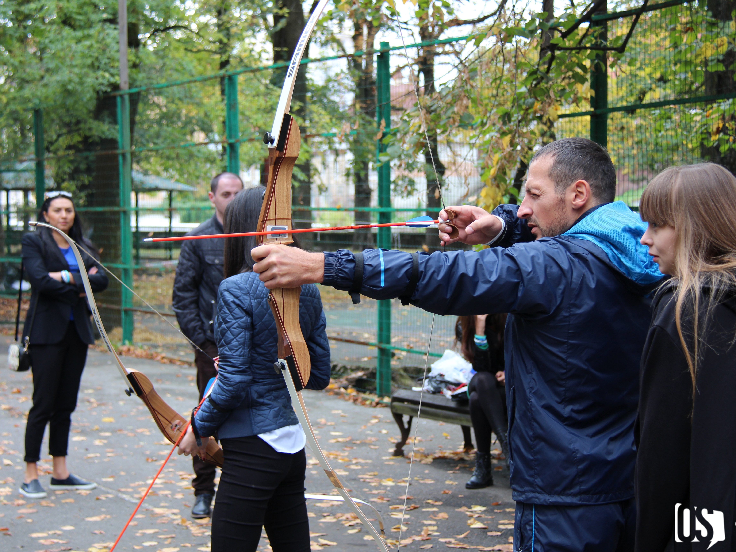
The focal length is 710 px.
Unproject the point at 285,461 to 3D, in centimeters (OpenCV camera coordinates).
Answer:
(-30, 68, 260)

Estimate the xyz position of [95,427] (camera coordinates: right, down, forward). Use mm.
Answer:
(-2435, 1354, 6369)

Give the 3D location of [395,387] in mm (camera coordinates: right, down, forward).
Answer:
(267, 1073, 6785)

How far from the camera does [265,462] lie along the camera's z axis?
8.40 feet

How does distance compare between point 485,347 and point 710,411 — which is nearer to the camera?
point 710,411

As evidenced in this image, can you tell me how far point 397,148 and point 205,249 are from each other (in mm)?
1989

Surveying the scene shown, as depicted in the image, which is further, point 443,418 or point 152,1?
point 152,1

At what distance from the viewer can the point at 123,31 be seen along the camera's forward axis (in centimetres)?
956

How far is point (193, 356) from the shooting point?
8982 millimetres

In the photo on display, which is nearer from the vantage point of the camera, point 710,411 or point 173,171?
point 710,411

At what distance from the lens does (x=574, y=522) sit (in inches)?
71.7

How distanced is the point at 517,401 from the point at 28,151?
11.1 m

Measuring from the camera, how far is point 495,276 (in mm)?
1688

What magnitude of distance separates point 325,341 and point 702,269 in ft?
5.45

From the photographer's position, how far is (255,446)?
2.57 meters

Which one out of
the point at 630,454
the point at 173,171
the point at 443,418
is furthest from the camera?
the point at 173,171

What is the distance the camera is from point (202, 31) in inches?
541

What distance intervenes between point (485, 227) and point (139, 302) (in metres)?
7.87

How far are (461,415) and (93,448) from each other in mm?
3017

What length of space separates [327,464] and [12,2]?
33.8 ft

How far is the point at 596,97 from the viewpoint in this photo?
486 cm

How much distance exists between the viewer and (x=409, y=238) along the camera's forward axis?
647 centimetres

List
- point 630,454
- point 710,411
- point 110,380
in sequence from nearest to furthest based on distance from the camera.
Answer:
point 710,411 < point 630,454 < point 110,380
